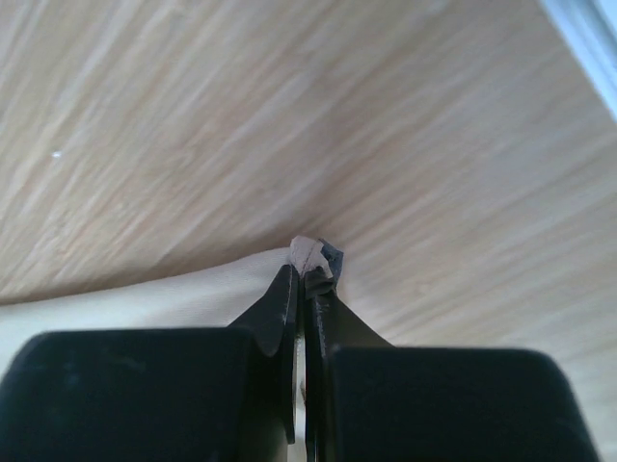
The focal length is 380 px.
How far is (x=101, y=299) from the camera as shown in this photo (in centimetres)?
21.0

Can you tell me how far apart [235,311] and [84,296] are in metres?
0.098

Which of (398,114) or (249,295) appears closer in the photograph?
(398,114)

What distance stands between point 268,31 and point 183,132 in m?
0.054

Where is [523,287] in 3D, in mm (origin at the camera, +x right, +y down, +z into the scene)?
(84, 23, 148)

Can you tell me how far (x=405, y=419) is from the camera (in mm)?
30

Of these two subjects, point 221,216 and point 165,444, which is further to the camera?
point 221,216

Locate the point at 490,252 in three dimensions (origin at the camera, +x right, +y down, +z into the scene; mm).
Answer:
(70, 9, 146)

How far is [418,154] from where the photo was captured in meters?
0.137

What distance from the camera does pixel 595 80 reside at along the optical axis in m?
0.115

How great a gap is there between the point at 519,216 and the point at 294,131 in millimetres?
89

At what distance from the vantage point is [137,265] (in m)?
0.196

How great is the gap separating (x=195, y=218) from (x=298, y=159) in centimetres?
5.8

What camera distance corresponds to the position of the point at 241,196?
16.3cm

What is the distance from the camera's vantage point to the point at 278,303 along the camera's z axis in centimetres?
10.2

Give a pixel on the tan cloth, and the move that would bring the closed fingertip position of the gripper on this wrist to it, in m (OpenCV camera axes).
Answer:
(146, 299), offset (-0.084, 0.019, 0.050)

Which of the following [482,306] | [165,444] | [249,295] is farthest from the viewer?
[249,295]

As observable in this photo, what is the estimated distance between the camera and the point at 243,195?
0.162 metres
